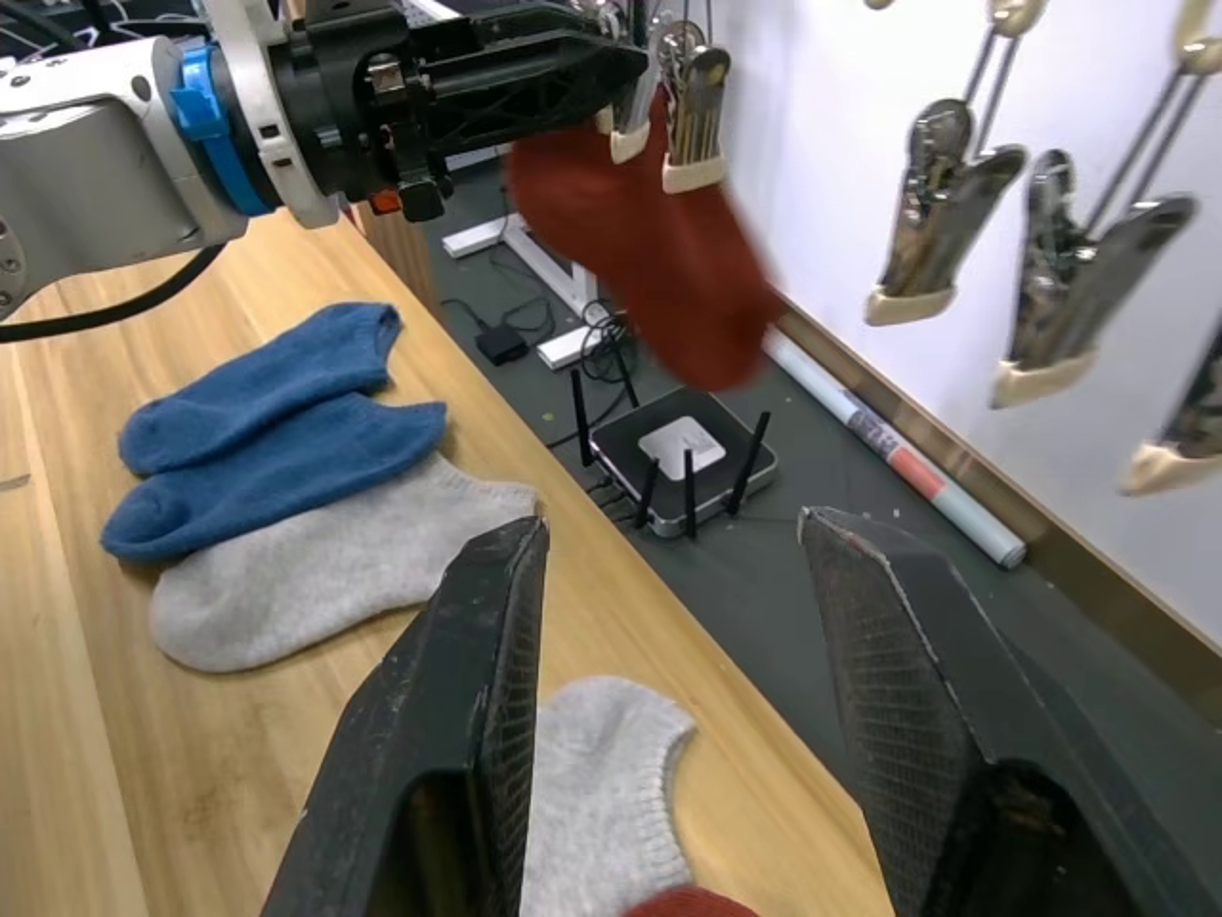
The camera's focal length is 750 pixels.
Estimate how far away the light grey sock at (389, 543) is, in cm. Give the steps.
Actual size ≈ 19.1 cm
Edge pixels: (155, 640), (529, 487)
Size in the image = √((529 − 155)² + (640 − 487)²) = 404 px
Distance from the camera = focal length × actual size ÷ size in the image = 750 × 19.1 ÷ 404 = 35.5 cm
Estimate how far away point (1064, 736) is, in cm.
5.8
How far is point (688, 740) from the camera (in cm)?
30.2
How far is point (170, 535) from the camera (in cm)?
36.1
